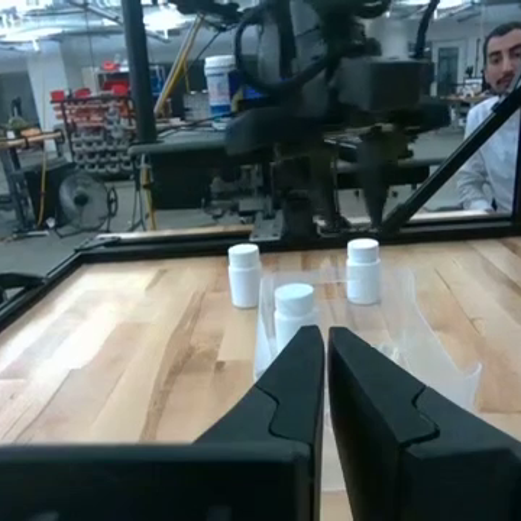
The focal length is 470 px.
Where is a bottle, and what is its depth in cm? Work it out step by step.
Position in the image: (243, 252)
Opposite edges: (245, 243), (245, 307)
Apparent size = 307 - 243 = 64 px
Physical size ≈ 7.8 cm
Depth = focal length * physical size / apparent size = 470 * 7.8 / 64 = 57.3 cm
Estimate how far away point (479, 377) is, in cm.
41.9
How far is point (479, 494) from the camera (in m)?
0.040
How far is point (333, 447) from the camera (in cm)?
31.3
